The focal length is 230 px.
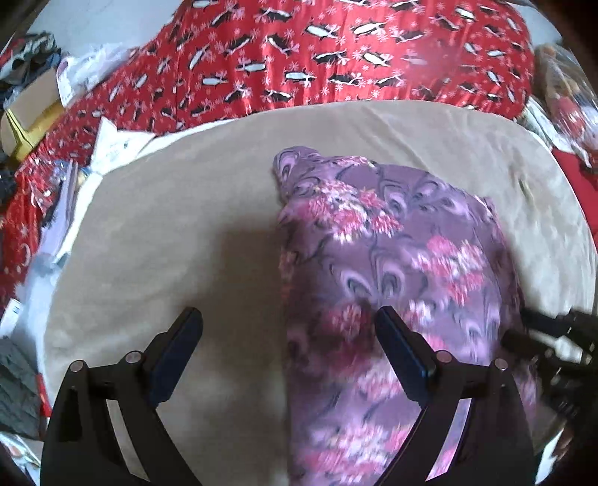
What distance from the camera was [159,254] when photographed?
0.215 metres

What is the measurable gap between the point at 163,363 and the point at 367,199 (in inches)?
6.17

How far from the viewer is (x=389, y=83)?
32.8 centimetres

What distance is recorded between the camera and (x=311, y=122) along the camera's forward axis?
277 millimetres

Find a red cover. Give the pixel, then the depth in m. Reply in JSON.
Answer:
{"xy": [299, 67], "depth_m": 0.321}

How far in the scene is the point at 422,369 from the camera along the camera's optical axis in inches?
2.44

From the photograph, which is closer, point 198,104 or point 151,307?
point 151,307

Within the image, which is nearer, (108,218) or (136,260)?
(136,260)

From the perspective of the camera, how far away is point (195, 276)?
7.73 inches

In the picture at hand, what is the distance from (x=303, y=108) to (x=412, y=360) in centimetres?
34.2

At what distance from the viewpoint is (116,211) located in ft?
0.883

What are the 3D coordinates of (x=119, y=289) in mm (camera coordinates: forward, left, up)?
(203, 191, -51)

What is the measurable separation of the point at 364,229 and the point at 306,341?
80 mm

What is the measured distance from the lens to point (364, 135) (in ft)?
0.822

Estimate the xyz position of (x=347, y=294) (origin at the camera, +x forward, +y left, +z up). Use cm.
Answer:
(12.8, -3.3, -2.9)

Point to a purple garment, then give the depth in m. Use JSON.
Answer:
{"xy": [392, 254], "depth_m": 0.139}

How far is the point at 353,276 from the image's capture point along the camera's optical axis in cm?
13.2

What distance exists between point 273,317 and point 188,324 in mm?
88

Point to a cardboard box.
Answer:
[26,111]

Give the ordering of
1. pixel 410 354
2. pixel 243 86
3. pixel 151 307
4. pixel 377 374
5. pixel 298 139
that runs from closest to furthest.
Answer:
pixel 410 354 < pixel 377 374 < pixel 151 307 < pixel 298 139 < pixel 243 86
